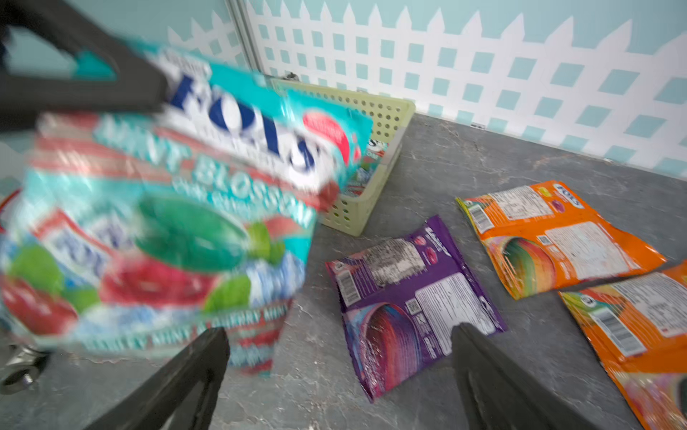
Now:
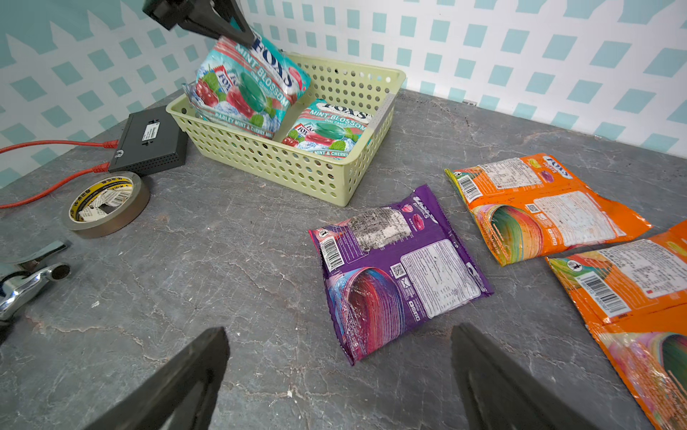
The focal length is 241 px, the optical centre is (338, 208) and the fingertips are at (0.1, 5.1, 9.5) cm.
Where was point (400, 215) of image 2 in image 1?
[414, 248]
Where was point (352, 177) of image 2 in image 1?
[366, 209]
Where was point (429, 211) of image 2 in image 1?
[442, 244]
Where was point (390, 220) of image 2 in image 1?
[404, 253]
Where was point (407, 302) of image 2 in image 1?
[423, 339]
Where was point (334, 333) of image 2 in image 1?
[352, 368]
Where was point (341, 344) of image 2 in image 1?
[360, 381]
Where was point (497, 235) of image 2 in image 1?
[509, 268]
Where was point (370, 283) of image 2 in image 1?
[386, 319]
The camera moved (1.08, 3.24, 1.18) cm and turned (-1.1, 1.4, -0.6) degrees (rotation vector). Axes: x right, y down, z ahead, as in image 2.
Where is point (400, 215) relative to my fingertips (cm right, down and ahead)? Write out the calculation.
Match in image 1: (414, 248)
Lens distortion: small, but non-square pixels can throw off triangulation
Depth ≈ 27.6 cm
Right of the camera = (x - centre x) · depth / focal length = (400 - 338) · 27.6 / 241 = 7.1 cm
Down from the camera = (y - centre y) · depth / focal length = (215 - 208) · 27.6 / 241 = 0.8 cm
Offset = (right, down, depth) - fingertips = (7.1, 0.8, 27.6) - (0.1, 5.1, 9.5) = (7.0, -4.3, 18.1) cm
Between the fingers? no
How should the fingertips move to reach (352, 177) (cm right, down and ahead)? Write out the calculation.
Match in image 1: (366, 209)
Lens distortion: small, but non-square pixels can throw off triangulation
Depth ≈ 30.6 cm
Right of the camera ≈ 1.9 cm
Down from the camera ≈ -3.6 cm
Offset = (right, down, depth) - fingertips = (1.9, -3.6, 30.6) - (0.1, 5.1, 9.5) = (1.8, -8.7, 21.1) cm
Between the fingers? no
